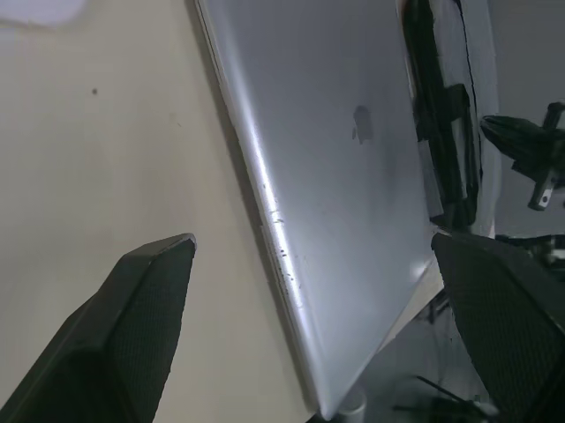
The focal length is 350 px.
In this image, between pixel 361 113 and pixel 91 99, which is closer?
pixel 91 99

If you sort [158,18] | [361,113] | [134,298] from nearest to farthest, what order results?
[134,298] < [158,18] < [361,113]

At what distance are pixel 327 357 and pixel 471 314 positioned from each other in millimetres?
139

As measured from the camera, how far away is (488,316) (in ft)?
0.240

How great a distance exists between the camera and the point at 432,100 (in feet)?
1.138

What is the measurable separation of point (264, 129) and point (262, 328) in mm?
97

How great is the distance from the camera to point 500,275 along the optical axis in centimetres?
7.0

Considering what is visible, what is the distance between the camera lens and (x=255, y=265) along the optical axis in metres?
0.166

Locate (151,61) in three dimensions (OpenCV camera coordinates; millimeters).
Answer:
(-50, -58, 133)

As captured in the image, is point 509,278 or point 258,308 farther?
point 258,308

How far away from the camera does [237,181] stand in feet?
0.524

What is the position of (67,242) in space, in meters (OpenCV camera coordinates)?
(-0.067, 0.010, 0.108)

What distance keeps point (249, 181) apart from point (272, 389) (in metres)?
0.104

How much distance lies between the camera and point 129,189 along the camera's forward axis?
0.403 ft

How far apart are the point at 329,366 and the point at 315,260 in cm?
6.6

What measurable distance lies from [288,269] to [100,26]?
13.0cm

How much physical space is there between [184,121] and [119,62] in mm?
31

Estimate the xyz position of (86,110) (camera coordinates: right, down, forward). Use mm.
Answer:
(-65, -34, 114)

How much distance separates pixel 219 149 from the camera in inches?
6.04

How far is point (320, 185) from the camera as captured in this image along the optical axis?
19.6cm

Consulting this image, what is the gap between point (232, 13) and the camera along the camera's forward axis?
0.158 meters

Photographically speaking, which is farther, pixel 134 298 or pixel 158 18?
pixel 158 18

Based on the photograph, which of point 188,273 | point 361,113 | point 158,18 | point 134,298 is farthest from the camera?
point 361,113
